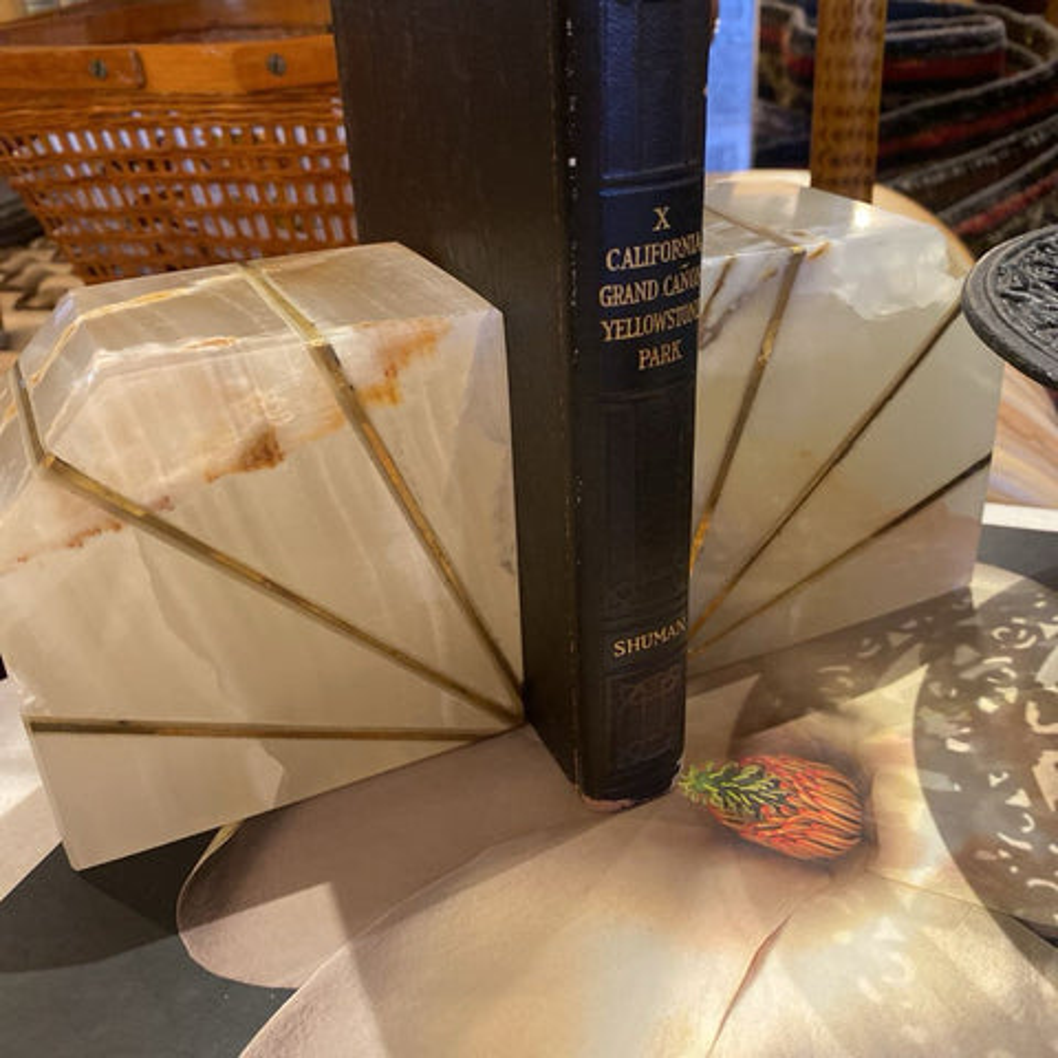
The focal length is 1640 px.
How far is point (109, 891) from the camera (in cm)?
43.1
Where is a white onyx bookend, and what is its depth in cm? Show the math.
Position in the image: (827, 419)
Edges: (814, 635), (840, 199)
Span in pixels = √((840 - 814)² + (635 - 199)²) = 437 px
Real span ≈ 13.0 cm
Depth = focal length × real span / span in pixels = 1640 × 13.0 / 437 = 48.8 cm
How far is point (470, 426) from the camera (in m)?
0.433
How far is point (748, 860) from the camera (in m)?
0.424
